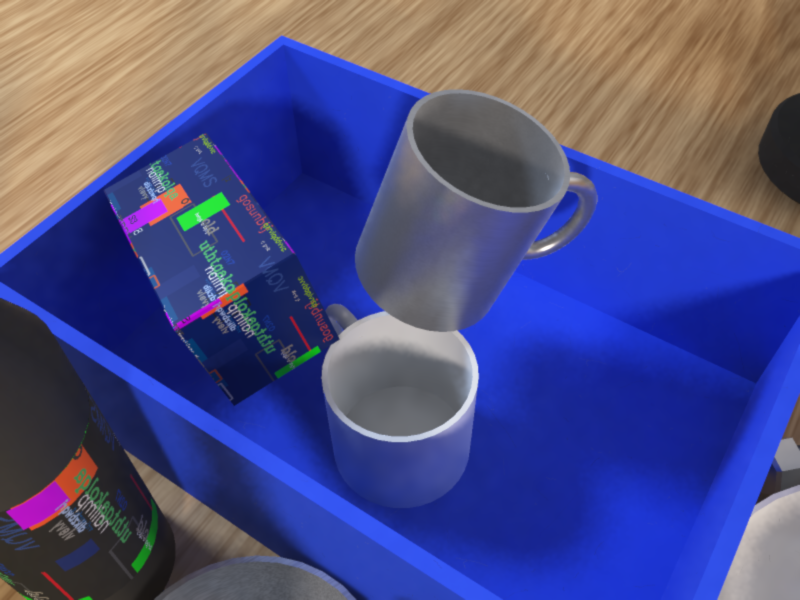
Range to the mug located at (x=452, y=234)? ~368 millimeters
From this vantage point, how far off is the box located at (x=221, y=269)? ~376 millimeters
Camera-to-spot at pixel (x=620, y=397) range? ~494 millimeters
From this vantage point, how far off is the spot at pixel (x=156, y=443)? ~419 millimeters
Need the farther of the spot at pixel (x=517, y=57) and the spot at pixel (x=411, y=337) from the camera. The spot at pixel (x=517, y=57)
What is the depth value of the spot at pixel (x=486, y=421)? ~484 millimeters
